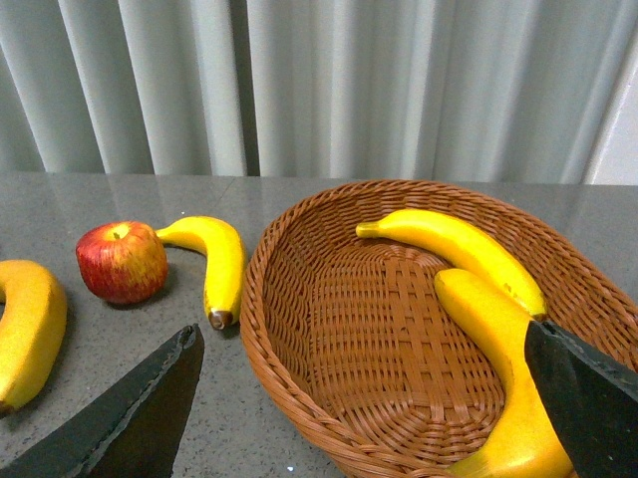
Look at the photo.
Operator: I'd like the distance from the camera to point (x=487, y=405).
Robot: The camera is 25.3 cm from point (x=487, y=405).
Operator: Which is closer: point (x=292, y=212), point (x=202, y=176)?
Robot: I'd say point (x=292, y=212).
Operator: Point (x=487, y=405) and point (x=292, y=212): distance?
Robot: Roughly 22.3 cm.
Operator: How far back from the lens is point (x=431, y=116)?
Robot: 61.2 cm, roughly.
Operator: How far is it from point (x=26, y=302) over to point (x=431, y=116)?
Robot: It's about 56.0 cm.
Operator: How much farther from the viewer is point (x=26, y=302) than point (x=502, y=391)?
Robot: About 4.5 cm.
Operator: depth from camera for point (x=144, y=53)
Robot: 56.6 cm, roughly.
